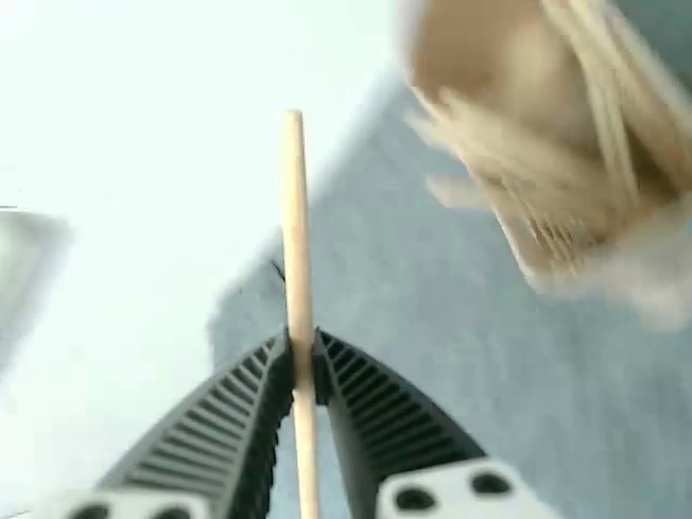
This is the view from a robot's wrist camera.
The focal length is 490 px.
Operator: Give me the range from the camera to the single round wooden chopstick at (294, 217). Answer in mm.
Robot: Roughly 116 millimeters.
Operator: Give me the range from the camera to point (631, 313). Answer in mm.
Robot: Roughly 297 millimeters.
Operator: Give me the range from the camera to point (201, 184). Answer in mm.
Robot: Roughly 509 millimeters.
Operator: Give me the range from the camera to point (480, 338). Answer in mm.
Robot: Roughly 353 millimeters.
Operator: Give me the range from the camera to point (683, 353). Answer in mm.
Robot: Roughly 276 millimeters.
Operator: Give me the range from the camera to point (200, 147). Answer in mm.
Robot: Roughly 468 millimeters.
